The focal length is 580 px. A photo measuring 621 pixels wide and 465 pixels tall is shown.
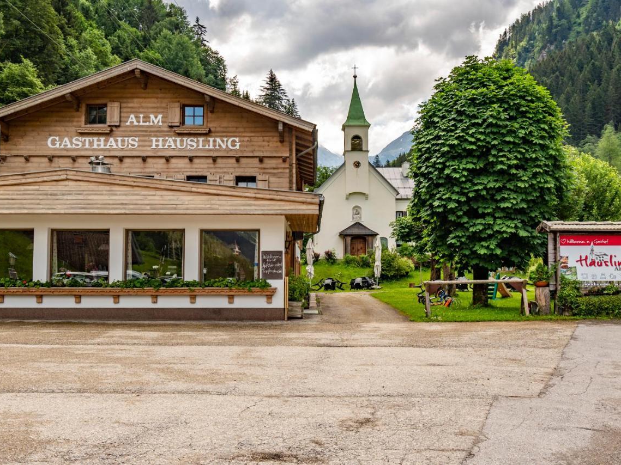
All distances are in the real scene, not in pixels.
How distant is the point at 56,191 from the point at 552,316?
13.8 meters

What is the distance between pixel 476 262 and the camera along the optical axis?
18513 mm

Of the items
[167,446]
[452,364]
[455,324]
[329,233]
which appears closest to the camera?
[167,446]

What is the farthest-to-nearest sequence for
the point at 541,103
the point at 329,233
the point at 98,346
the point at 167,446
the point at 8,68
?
the point at 329,233 > the point at 8,68 > the point at 541,103 > the point at 98,346 > the point at 167,446

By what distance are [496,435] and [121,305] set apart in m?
12.2

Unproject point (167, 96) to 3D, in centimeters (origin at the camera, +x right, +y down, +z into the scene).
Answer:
(-542, -516, 2219)

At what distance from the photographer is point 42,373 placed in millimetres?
8387

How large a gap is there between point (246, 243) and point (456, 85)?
9425mm

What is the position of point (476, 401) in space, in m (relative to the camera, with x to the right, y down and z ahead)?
(1.98, 2.02, 6.87)

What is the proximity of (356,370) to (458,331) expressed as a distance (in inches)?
222

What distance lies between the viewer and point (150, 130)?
22063 mm

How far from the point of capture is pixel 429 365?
30.5 ft

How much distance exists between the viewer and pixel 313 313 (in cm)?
1830

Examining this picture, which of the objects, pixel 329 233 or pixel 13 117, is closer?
pixel 13 117

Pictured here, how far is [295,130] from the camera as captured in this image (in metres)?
21.7

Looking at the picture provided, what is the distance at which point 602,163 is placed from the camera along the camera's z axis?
5460 cm

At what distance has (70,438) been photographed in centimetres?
540

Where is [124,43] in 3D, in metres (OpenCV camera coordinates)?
(-24.43, -24.91, 77.01)

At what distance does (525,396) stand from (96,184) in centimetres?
1220

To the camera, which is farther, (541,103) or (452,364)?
(541,103)

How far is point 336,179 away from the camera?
5483 cm

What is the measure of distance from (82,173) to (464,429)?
1276 centimetres

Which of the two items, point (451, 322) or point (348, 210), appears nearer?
point (451, 322)
